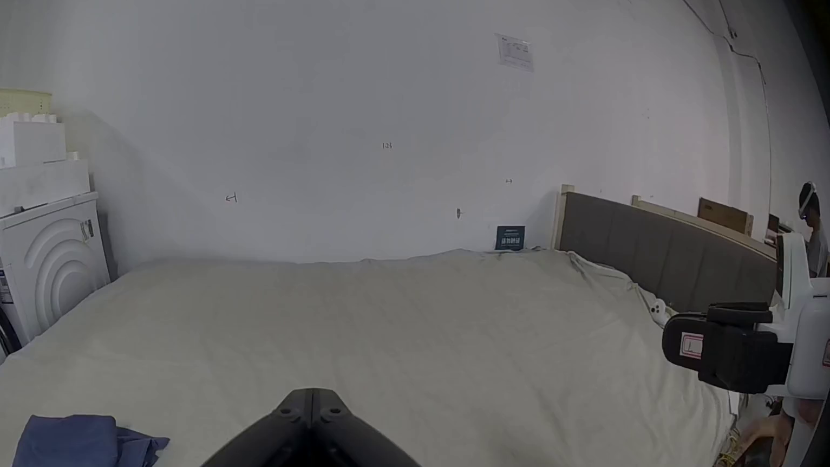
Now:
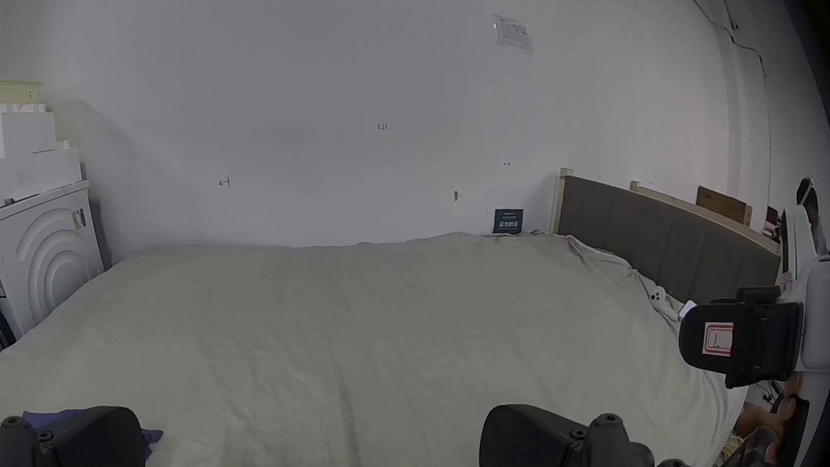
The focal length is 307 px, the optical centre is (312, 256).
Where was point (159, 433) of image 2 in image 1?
[165, 440]
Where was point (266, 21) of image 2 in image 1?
[273, 40]
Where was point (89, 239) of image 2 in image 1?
[96, 249]
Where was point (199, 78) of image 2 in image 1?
[208, 95]
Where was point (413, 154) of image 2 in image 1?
[416, 172]
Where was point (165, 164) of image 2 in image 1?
[173, 179]
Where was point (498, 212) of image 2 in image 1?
[501, 229]
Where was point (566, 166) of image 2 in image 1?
[567, 182]
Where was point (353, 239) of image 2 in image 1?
[357, 255]
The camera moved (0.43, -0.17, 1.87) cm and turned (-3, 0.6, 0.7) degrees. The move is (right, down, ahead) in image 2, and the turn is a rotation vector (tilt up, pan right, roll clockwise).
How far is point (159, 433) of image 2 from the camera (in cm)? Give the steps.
Same point in image 1: (165, 440)
Lens distortion: too large to triangulate
Estimated depth ~ 38.1 cm
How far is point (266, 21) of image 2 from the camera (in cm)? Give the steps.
Same point in image 1: (273, 40)
Lens distortion: too large to triangulate
Estimated depth ~ 97.4 cm
